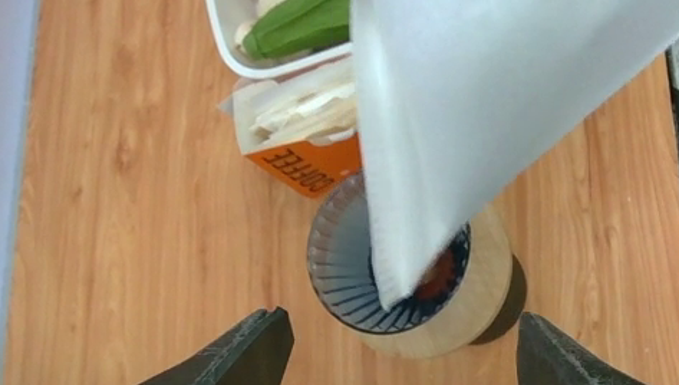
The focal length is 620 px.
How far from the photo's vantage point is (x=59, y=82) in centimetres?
79.0

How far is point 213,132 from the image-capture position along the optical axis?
0.670 metres

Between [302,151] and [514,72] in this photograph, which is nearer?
[514,72]

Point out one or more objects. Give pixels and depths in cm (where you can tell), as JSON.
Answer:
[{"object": "filter", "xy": [498, 48], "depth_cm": 10.0}, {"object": "tan ring", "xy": [480, 311]}]

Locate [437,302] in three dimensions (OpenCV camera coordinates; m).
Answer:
(0.055, 0.062, 0.342)

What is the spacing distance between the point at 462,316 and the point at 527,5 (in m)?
0.274

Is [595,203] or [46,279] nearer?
[595,203]

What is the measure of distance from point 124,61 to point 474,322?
0.561 meters

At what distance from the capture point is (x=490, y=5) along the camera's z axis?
9.8 centimetres

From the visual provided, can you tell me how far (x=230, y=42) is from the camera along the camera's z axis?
0.593 meters

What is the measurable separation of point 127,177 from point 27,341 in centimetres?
21.2

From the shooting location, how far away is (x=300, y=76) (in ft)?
1.657

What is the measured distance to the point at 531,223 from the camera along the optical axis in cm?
50.2

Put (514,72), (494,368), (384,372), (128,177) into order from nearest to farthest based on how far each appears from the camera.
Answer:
1. (514,72)
2. (494,368)
3. (384,372)
4. (128,177)

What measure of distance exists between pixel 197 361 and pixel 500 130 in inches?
2.62

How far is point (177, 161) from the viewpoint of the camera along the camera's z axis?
67.9 centimetres

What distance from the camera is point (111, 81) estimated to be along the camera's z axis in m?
0.754

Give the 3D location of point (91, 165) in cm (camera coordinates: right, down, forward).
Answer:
(-27.6, -2.8, 73.2)
